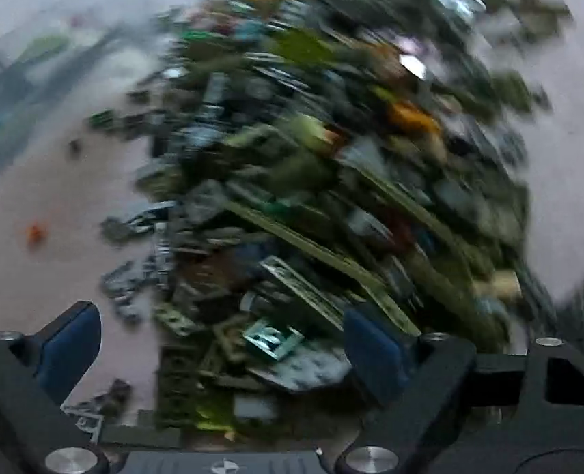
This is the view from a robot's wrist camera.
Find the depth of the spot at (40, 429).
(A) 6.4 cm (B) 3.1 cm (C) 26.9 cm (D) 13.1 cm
A
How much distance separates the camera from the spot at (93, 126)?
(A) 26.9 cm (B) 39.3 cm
A
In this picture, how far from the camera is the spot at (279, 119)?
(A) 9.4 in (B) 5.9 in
A
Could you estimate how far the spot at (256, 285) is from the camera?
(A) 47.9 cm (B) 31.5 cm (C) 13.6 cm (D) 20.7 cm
D
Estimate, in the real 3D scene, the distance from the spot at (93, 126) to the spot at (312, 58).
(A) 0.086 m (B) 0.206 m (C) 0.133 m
C
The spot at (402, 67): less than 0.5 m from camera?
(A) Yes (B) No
A
